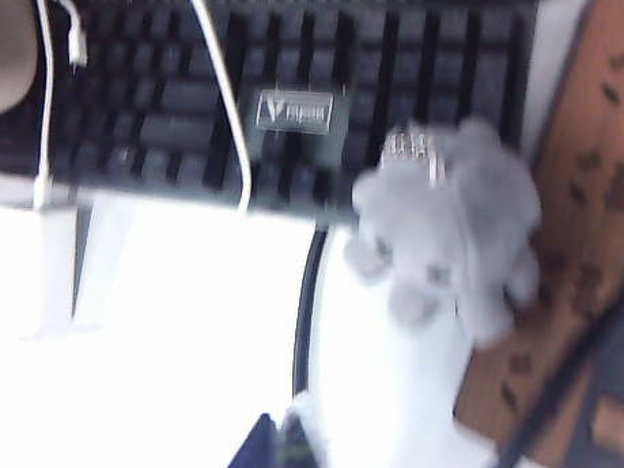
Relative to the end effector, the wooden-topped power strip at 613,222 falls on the right.
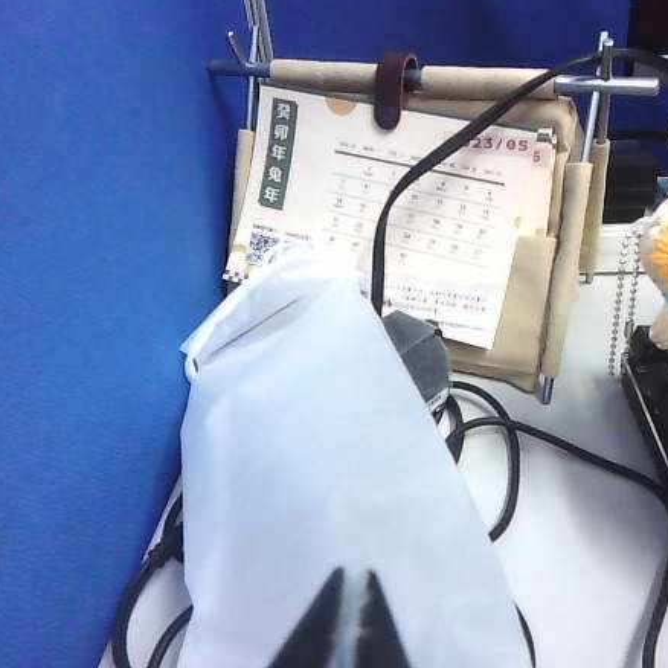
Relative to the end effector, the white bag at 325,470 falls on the left.
